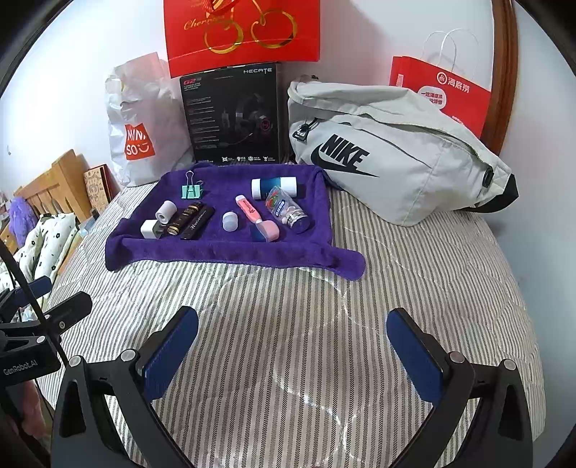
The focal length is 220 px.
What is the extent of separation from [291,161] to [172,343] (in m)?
0.474

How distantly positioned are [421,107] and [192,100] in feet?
1.427

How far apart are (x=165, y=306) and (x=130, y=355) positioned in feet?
0.688

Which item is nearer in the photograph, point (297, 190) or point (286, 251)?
point (286, 251)

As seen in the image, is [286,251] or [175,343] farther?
[286,251]

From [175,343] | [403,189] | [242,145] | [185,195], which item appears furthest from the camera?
[242,145]

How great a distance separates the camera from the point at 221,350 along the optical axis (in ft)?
0.681

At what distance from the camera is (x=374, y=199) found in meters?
0.333

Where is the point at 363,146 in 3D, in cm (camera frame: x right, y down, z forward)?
(11.0, -15.3, 30.7)

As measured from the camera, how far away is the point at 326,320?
233 mm

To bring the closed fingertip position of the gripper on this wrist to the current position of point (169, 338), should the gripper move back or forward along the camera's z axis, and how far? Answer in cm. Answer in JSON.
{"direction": "back", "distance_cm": 5.3}

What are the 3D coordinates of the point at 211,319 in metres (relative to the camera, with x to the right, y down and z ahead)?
(-0.093, 0.086, 0.233)

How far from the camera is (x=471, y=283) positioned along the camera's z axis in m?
0.251

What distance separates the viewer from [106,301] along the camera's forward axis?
0.239 meters

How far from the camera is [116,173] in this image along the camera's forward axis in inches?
16.81

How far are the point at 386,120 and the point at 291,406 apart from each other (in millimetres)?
391

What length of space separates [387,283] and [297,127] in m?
0.345

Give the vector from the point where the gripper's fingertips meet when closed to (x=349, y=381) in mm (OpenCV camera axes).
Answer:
(54, 97, 53)

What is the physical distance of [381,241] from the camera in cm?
31.3

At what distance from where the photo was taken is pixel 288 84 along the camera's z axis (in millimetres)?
383

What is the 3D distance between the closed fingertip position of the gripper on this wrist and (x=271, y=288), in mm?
136

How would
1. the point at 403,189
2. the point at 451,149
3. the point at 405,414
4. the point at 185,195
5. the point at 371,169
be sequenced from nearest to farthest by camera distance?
the point at 405,414, the point at 451,149, the point at 403,189, the point at 371,169, the point at 185,195

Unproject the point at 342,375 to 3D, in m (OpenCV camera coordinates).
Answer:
(0.049, 0.128, 0.187)

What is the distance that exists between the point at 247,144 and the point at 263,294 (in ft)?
1.108

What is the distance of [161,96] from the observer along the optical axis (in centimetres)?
32.8

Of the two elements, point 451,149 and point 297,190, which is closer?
point 451,149

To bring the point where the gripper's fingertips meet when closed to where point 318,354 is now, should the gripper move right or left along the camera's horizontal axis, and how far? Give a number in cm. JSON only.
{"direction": "right", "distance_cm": 2.5}
